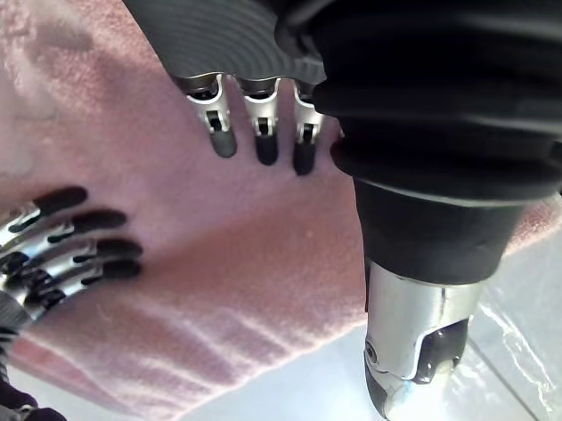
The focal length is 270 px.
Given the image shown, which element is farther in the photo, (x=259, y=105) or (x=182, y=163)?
(x=182, y=163)

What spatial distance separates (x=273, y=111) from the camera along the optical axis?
16.4 cm

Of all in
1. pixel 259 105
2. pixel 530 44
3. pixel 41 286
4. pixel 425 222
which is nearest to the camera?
pixel 530 44

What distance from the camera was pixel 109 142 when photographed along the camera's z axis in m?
0.209

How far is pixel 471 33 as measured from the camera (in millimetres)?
47

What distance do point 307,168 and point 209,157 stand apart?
7.8 cm

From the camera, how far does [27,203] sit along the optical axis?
212 millimetres

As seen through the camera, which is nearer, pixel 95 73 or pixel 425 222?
pixel 425 222

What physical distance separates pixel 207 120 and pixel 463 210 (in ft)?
0.422

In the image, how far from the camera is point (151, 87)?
0.202 meters

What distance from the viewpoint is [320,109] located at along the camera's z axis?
7.3cm

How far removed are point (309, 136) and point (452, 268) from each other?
0.424 feet

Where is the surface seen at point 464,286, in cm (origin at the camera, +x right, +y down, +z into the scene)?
(5.5, 2.3, 7.9)

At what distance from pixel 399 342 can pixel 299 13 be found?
4.07 inches

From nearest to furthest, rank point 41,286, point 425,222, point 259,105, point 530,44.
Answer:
point 530,44 < point 425,222 < point 259,105 < point 41,286

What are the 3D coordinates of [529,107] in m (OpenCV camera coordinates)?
(0.045, -0.019, 0.049)

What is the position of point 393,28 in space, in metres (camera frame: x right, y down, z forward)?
(0.022, -0.035, 0.053)

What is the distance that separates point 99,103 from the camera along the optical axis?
0.656 ft

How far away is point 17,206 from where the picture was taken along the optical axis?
21.2cm

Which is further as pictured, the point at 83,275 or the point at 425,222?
the point at 83,275

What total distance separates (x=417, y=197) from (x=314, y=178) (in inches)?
6.12

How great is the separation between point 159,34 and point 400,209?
0.087 meters

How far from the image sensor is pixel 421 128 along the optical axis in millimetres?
58
